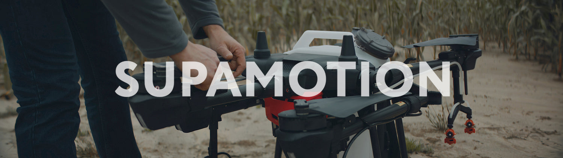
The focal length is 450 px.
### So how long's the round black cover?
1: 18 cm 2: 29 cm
1

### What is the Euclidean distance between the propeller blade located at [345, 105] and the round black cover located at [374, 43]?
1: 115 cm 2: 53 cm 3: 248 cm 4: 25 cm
2

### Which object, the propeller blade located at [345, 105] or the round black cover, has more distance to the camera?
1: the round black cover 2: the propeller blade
1

